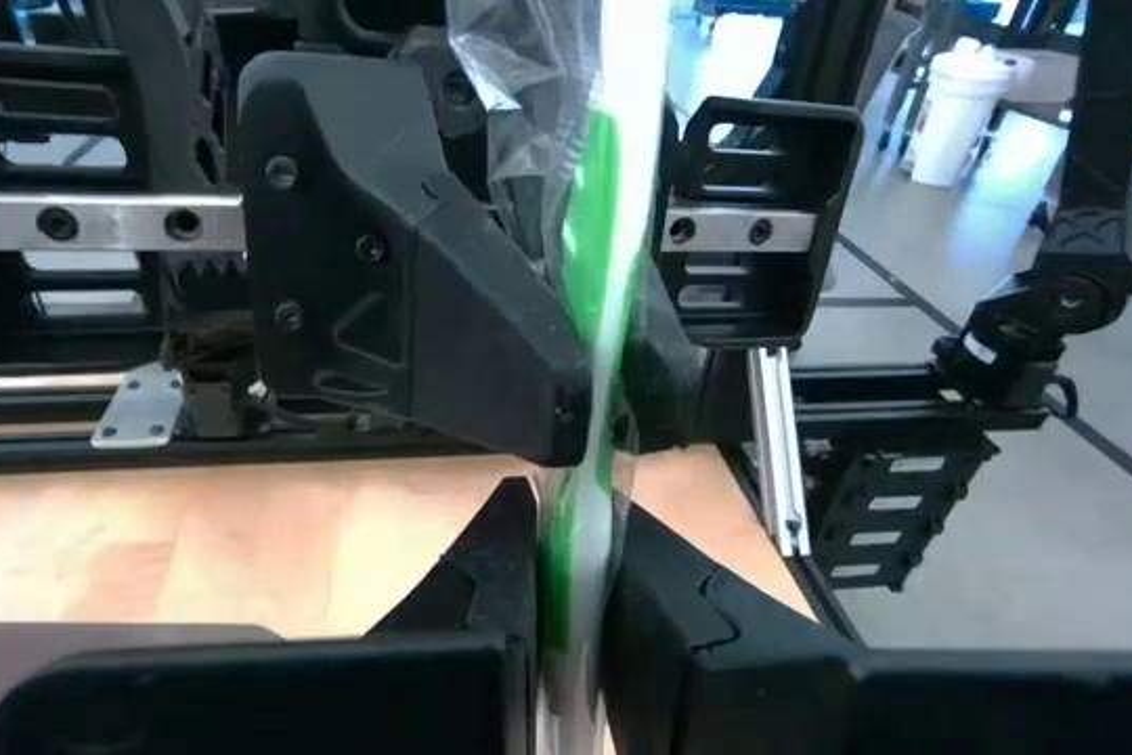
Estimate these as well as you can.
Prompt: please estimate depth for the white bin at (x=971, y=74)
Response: 328.7cm.

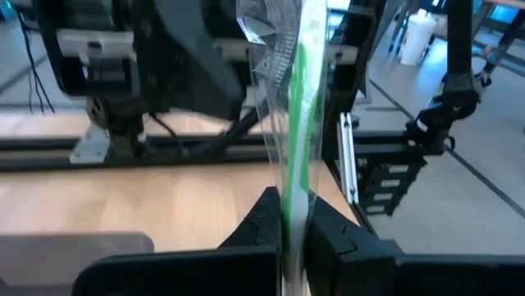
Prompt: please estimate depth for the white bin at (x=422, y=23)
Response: 340.4cm.

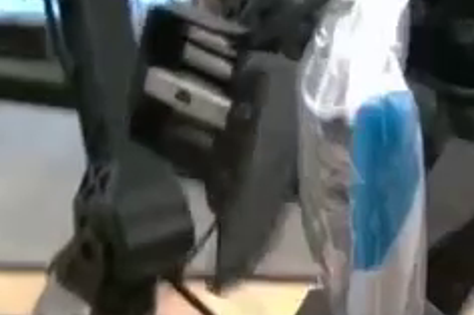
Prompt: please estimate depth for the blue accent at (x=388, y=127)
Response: 7.7cm.

